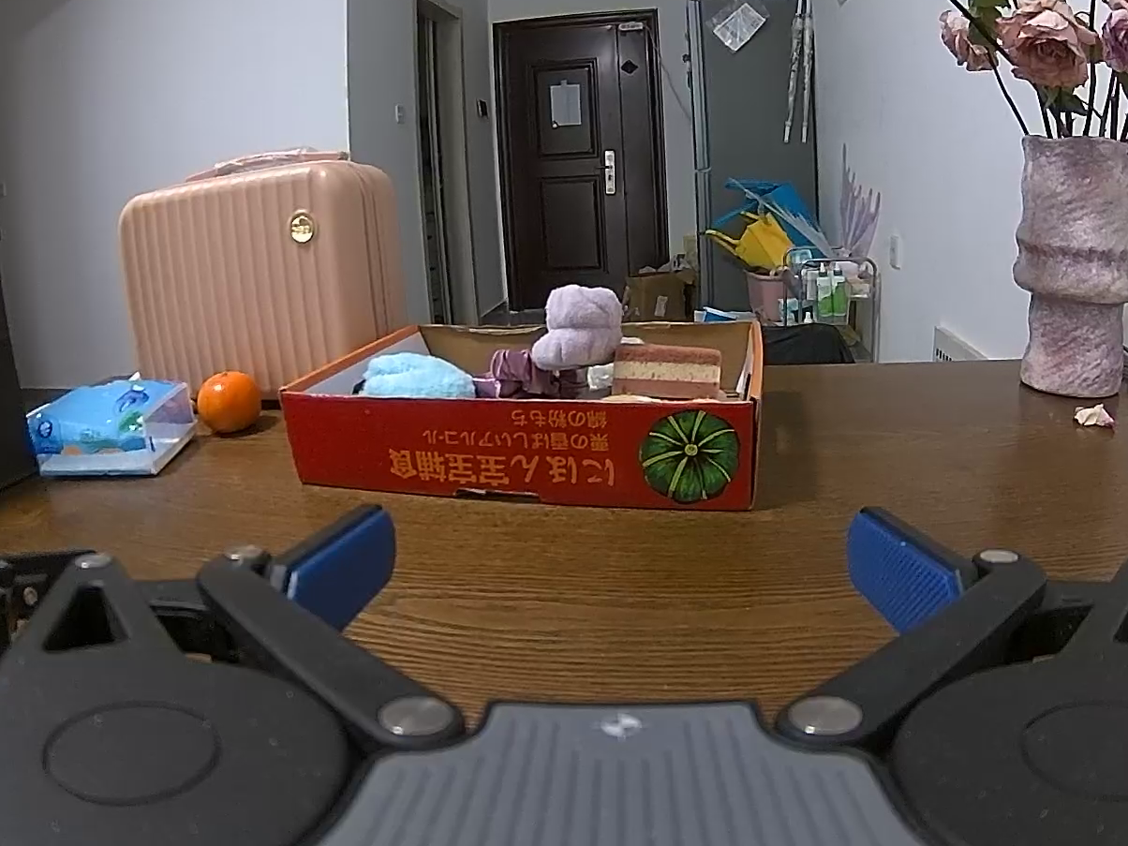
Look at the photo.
Which half of the frame is the worse place to drop a tool that must not touch the part of the pink ribbed case at 265,265, left or right?

left

Which edge should a side-to-side scan start from, left or right, if the lilac plush at 583,319 is meant to come ahead of the vase at 1077,265?

left

To help a person at the camera spot the lilac plush at 583,319, should I tell them it's right or left of the vase at 1077,265?

left

